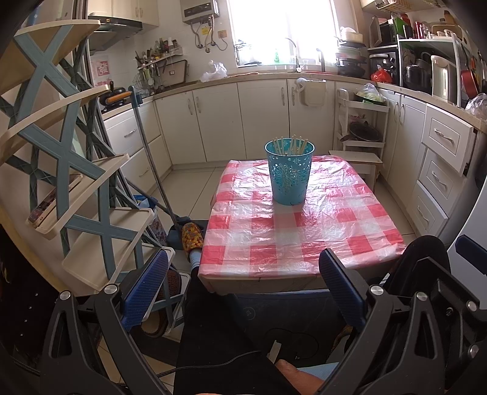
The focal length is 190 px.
The span of the teal perforated bucket at pixel (289,173) from edge to edge is 0.112 metres.
The true length of the teal perforated bucket at pixel (289,173), not its pixel size, is 0.197 metres.
Judging by eye, the teal perforated bucket at pixel (289,173) is 0.453 metres from the camera.
From the teal perforated bucket at pixel (289,173) to the red-and-white checked cover at pixel (298,231) it is 0.144 metres.
